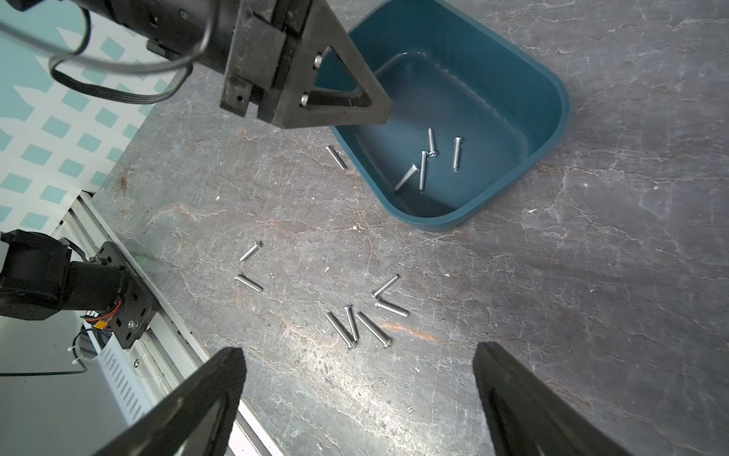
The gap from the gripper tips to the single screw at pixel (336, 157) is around 0.274m.
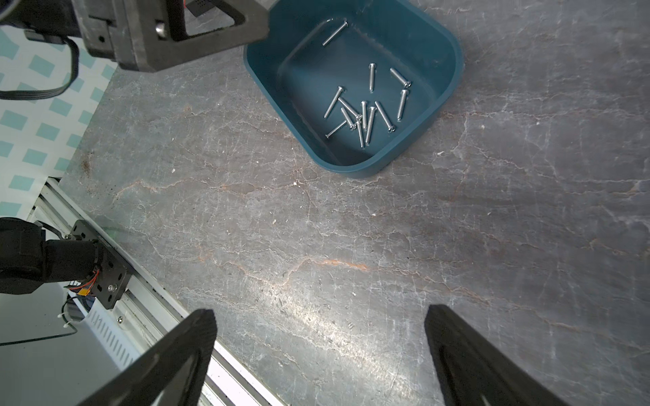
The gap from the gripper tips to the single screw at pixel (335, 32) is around 0.355m.
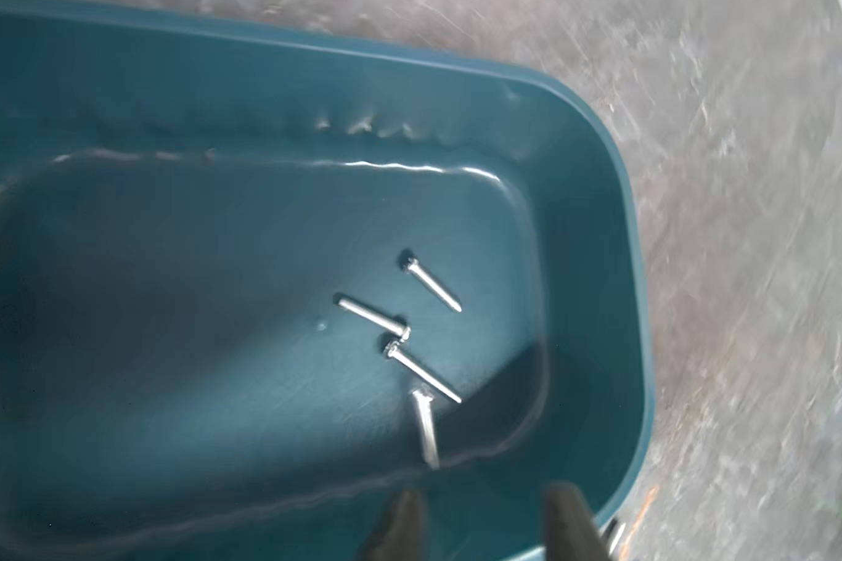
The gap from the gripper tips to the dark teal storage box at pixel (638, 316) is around 0.103m.
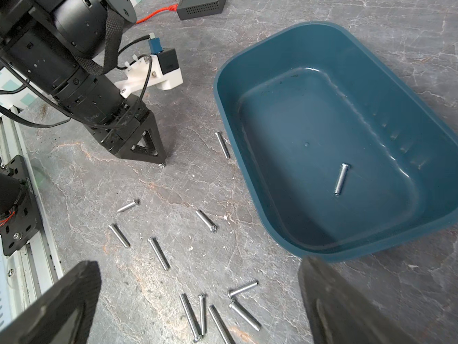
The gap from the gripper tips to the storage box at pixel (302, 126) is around 0.256m.
